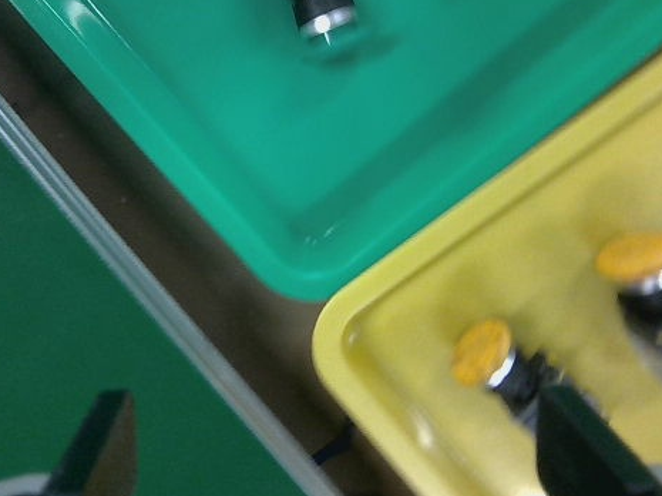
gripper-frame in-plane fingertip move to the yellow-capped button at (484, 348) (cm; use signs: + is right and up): [9.1, -5.3]
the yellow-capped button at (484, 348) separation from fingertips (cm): 20.4
